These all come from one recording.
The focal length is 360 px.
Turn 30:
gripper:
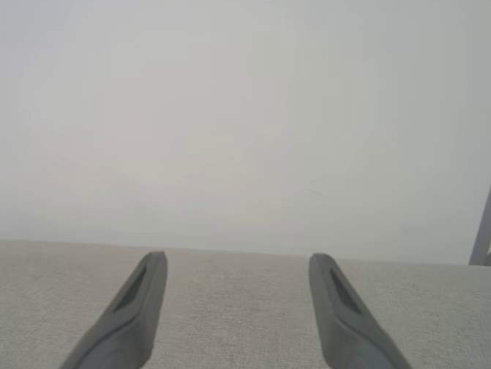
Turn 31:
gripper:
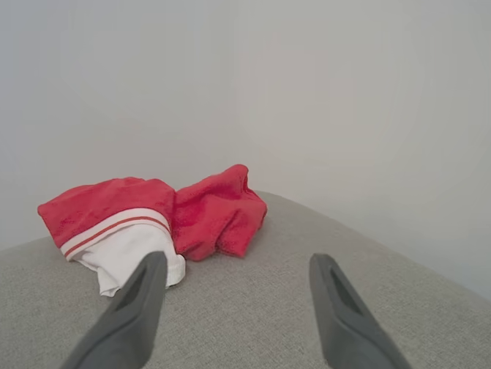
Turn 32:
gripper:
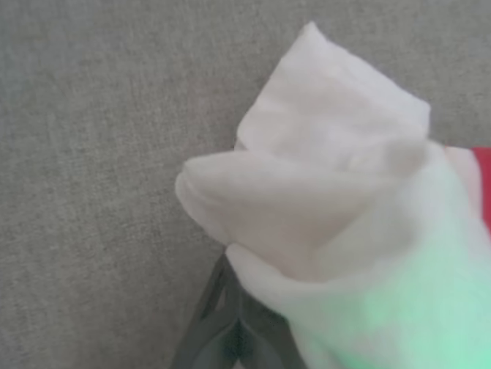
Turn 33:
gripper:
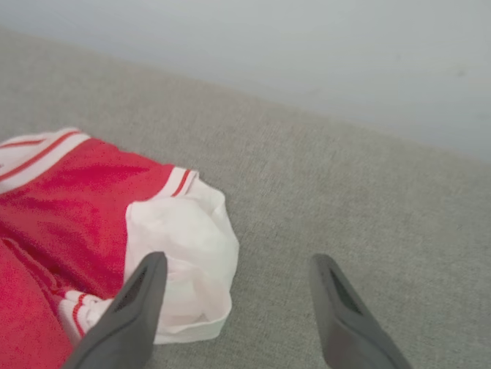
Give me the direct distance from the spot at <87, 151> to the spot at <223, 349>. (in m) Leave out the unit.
0.154
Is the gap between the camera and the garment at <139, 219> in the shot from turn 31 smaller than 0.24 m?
No
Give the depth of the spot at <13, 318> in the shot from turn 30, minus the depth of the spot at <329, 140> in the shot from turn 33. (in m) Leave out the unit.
0.047
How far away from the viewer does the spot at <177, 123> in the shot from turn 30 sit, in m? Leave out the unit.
0.501
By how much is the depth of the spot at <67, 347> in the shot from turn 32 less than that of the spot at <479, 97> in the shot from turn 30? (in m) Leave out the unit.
0.340
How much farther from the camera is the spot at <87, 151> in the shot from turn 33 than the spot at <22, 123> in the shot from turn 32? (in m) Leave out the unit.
0.133
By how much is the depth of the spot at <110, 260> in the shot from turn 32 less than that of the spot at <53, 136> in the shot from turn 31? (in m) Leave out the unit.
0.602
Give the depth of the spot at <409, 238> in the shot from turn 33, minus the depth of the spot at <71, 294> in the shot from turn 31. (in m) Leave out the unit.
-0.078
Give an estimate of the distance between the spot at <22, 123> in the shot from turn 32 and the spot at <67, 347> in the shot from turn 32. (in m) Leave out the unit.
0.069
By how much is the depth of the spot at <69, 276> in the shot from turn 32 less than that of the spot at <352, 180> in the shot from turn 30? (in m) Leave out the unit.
0.394
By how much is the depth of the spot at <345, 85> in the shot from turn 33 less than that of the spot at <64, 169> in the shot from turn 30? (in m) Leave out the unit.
0.169
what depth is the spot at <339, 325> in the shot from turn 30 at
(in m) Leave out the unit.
0.077
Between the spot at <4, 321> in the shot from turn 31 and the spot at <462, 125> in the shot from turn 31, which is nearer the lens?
spot at <4, 321> in the shot from turn 31
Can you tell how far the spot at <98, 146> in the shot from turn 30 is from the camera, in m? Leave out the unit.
0.527
